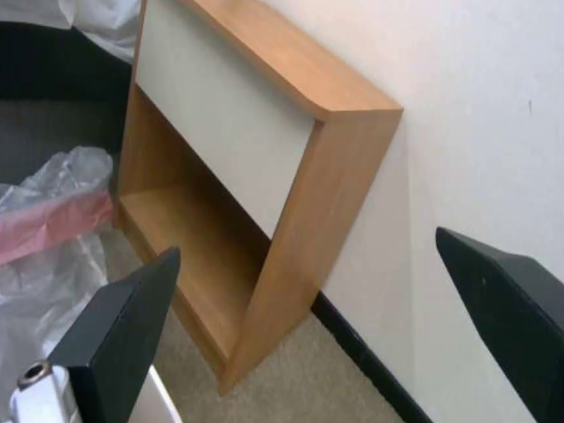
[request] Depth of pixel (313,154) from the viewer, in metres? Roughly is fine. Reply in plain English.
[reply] Pixel (313,154) appears at a camera distance of 0.41 metres.
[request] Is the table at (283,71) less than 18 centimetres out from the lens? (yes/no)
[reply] No
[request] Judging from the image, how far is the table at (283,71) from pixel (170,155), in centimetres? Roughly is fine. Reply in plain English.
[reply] Between the table at (283,71) and pixel (170,155), the distance is 45 centimetres.
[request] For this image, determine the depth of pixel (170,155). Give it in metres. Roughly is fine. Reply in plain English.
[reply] Pixel (170,155) appears at a camera distance of 0.77 metres.
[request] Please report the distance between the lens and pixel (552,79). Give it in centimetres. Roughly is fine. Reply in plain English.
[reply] Pixel (552,79) appears at a camera distance of 49 centimetres.
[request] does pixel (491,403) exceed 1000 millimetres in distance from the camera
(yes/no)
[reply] No
